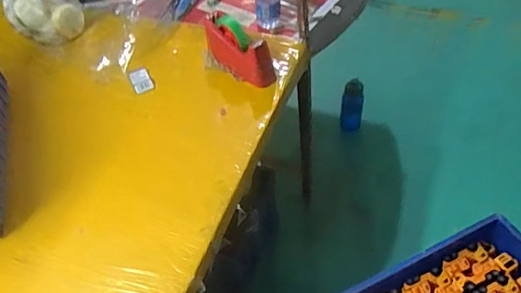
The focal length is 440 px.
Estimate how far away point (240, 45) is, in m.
1.010
